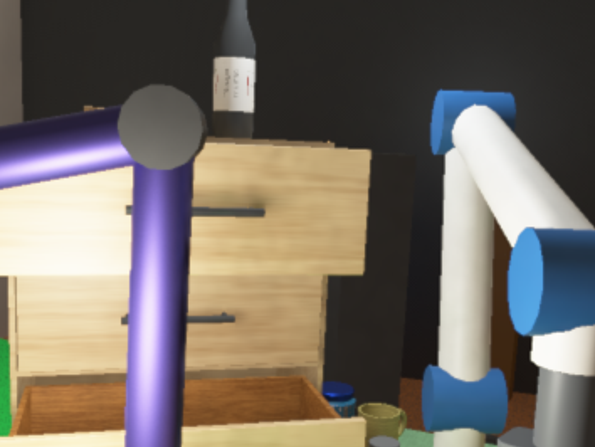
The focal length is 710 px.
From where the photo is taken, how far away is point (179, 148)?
58.0cm

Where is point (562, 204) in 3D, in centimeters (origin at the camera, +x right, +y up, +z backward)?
(24.8, 1.8, -67.1)

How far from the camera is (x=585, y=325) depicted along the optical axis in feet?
1.86

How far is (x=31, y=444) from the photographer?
0.77 m

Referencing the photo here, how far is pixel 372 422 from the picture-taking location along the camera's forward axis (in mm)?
1137

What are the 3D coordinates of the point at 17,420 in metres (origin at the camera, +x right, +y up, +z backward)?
(-0.362, -0.256, -0.898)

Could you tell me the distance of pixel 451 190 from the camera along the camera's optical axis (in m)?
1.01

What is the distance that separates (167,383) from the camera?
612 millimetres

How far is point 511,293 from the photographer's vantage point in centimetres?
63.3

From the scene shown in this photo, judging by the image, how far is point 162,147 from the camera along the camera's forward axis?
0.58 metres

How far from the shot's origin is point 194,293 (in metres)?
1.02
